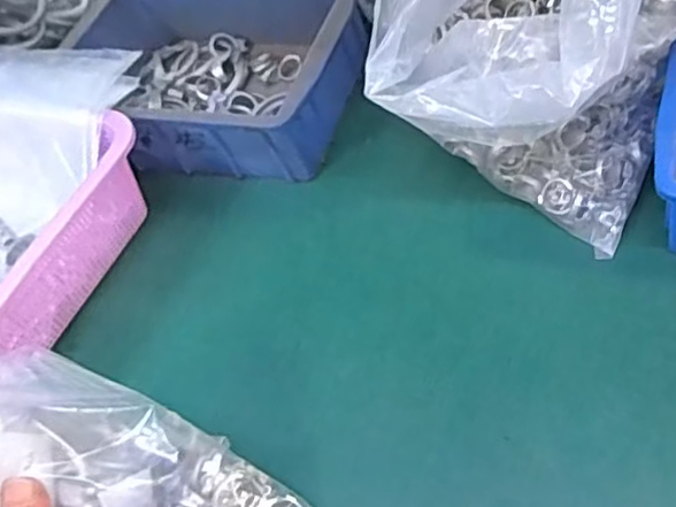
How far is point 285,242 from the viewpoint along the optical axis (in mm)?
537

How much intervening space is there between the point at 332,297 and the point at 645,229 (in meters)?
0.22

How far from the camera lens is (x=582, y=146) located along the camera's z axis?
435mm

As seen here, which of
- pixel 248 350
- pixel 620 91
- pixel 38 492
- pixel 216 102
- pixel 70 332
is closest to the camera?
pixel 38 492

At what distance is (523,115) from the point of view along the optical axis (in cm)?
37.2

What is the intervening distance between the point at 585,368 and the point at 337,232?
0.701 feet

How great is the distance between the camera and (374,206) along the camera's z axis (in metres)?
0.53

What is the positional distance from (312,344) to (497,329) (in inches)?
4.92

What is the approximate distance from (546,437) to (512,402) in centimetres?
3.1

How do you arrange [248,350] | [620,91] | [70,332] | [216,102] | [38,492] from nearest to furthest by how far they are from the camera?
[38,492] < [620,91] < [248,350] < [70,332] < [216,102]

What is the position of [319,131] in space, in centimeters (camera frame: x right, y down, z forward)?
(-1.0, -9.4, 55.8)

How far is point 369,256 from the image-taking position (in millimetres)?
497

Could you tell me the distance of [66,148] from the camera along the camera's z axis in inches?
22.40

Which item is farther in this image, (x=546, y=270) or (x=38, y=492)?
(x=546, y=270)

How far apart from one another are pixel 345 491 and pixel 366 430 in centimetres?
3.8

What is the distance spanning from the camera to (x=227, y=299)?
525 mm

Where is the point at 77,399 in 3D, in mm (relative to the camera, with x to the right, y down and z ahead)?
(-130, 77, 394)

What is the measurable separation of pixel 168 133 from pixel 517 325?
12.36 inches

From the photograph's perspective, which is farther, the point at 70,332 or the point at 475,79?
the point at 70,332

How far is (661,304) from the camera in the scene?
0.40 meters

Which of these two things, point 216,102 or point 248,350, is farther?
point 216,102

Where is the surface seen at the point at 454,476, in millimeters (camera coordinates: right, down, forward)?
(67, 127, 379)

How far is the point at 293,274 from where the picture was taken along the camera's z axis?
51.4cm
